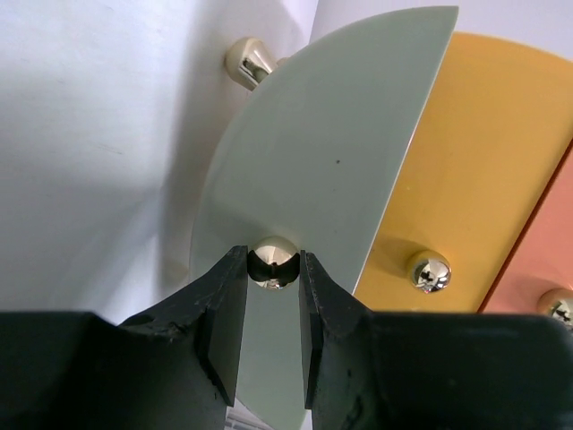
Please say whether the silver knob seen at x=249, y=62 appears left or right of the small shiny knob seen at x=428, y=268 in the photo. Answer: left
Would you say the small shiny knob seen at x=428, y=268 is wider than 1 cm? (yes/no) Answer: Yes
in the photo, does the silver knob seen at x=249, y=62 have to go down or up to get to the small shiny knob seen at x=428, y=268? Answer: down
